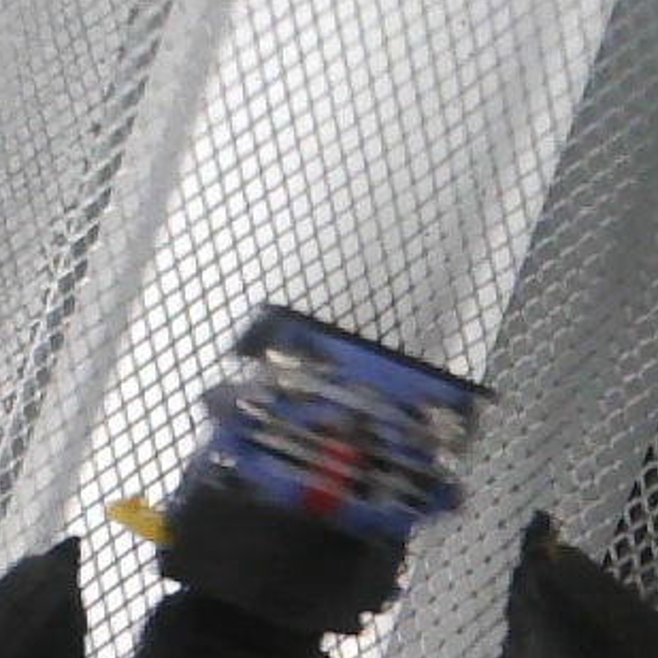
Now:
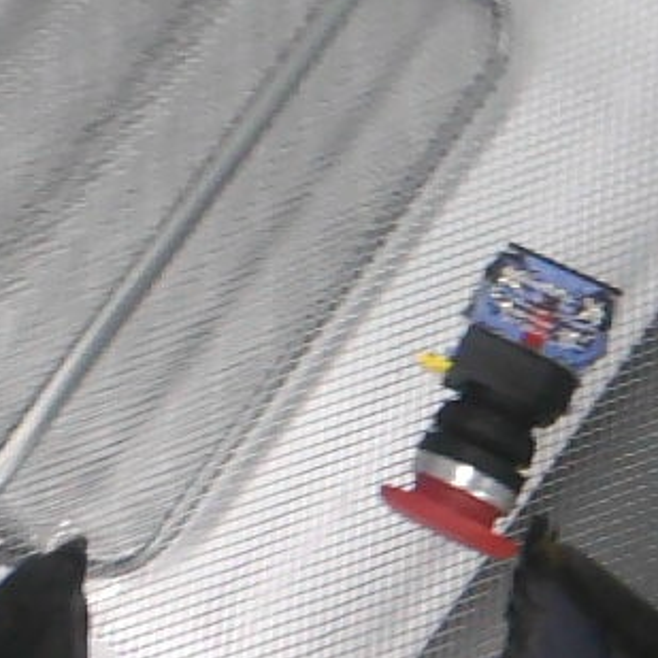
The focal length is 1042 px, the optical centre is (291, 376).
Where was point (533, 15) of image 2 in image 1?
out of view
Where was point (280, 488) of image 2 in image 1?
hidden
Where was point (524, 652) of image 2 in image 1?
on the gripper
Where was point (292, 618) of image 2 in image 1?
out of view
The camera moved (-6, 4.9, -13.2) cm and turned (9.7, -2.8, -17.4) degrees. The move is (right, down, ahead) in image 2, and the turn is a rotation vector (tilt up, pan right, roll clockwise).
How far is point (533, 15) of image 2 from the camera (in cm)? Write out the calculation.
In image 1: out of view, so can't triangulate
Estimated depth ≈ 40.1 cm
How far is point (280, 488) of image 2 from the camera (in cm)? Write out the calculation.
In image 1: hidden, so can't triangulate
Estimated depth ≈ 39.1 cm
